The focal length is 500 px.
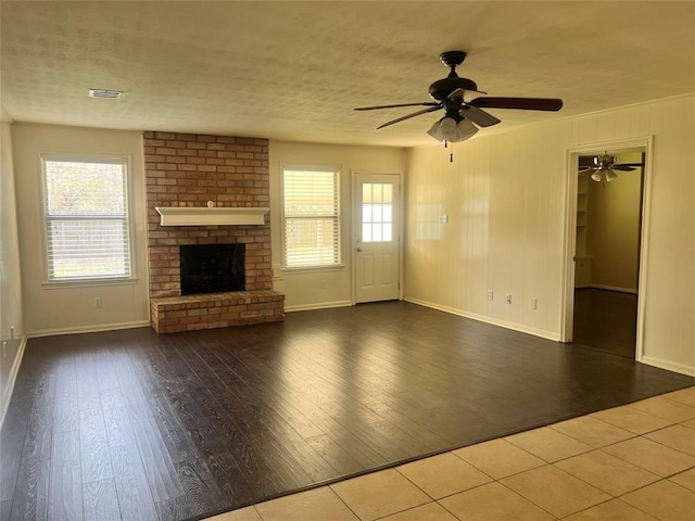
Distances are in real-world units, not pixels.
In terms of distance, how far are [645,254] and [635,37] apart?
7.70 feet

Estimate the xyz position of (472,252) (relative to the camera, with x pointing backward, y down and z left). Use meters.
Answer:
(-6.49, -0.11, -1.62)

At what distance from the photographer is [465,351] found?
497 centimetres

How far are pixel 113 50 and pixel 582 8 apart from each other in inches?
99.6

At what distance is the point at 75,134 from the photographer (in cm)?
558

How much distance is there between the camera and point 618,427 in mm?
3197

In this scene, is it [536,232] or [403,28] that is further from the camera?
[536,232]

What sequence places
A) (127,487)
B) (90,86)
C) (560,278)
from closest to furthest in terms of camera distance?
(127,487), (90,86), (560,278)

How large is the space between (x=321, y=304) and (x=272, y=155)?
7.20ft

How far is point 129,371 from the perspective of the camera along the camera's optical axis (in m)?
4.34

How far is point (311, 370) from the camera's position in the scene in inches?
171

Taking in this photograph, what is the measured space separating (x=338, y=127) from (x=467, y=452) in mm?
3819

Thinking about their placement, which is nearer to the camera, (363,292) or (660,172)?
(660,172)

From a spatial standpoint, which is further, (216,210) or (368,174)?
(368,174)

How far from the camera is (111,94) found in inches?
157

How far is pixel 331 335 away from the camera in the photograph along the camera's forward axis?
5605 millimetres

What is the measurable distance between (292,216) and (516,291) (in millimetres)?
3082

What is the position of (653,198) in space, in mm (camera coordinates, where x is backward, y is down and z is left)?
(-4410, -548, -2681)

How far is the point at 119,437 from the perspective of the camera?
9.98 ft

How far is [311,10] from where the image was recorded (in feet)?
7.82

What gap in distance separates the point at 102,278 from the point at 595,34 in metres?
5.41

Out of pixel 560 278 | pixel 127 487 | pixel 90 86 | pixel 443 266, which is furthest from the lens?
pixel 443 266

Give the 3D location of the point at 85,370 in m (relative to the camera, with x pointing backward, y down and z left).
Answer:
(-4.36, 0.96, 2.27)
